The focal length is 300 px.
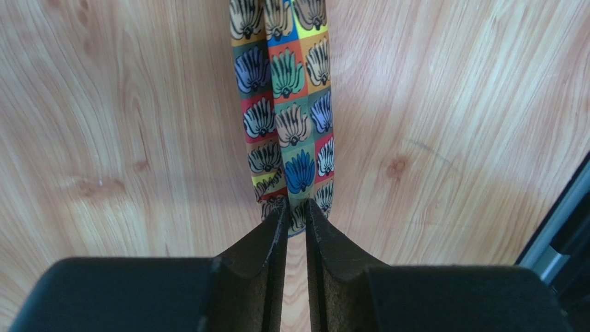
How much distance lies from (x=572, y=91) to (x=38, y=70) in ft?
0.863

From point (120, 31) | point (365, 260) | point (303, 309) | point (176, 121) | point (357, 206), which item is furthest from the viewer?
point (303, 309)

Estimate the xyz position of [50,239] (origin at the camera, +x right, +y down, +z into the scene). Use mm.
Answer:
(-152, 43, 181)

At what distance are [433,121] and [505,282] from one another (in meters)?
0.143

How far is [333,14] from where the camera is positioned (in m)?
0.130

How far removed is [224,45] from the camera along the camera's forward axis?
0.133 meters

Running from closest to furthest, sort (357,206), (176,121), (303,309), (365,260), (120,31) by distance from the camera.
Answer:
(365,260)
(120,31)
(176,121)
(357,206)
(303,309)

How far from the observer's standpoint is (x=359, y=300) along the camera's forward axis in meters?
0.038

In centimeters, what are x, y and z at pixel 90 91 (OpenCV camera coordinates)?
(-9.8, -3.6, 13.9)

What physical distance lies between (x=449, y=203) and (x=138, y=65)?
191 mm

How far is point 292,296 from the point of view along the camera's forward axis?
0.745ft

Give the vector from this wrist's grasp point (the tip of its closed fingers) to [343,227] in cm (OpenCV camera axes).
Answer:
(3.0, 1.9, 4.5)

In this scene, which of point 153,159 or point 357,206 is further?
point 357,206

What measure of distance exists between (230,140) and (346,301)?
0.410ft

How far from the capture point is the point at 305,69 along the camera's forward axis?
0.115m

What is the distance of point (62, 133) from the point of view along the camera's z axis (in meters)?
0.148

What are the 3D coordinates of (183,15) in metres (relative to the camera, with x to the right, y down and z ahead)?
(-0.049, -0.065, 0.126)

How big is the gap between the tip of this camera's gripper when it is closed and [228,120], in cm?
5.6

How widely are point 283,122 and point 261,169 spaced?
3.2cm

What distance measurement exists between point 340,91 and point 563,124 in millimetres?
131

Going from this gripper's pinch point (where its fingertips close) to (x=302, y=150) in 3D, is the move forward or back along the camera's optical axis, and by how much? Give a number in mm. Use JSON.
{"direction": "back", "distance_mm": 23}

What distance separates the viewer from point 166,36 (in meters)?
0.129

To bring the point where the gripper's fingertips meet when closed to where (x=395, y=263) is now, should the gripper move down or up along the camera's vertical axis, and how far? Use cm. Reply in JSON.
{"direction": "down", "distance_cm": 5.0}

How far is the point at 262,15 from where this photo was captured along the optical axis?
0.376 feet

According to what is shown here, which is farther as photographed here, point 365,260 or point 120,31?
point 120,31

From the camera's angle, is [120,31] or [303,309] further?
[303,309]

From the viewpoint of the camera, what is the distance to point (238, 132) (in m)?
0.155
